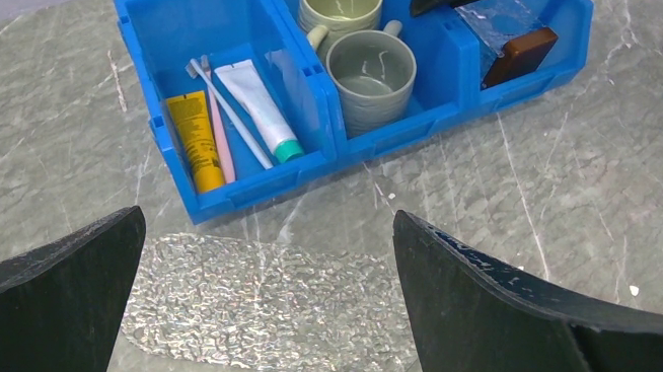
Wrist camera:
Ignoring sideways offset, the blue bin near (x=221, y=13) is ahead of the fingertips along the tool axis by 383 millimeters.
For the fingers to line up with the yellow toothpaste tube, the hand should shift 107 millimeters to the left.
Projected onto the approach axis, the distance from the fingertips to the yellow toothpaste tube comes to 293 millimeters.
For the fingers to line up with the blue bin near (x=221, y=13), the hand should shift 72 millimeters to the left.
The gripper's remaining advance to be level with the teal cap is 220 millimeters.
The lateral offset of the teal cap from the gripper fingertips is 10 millimeters to the right.
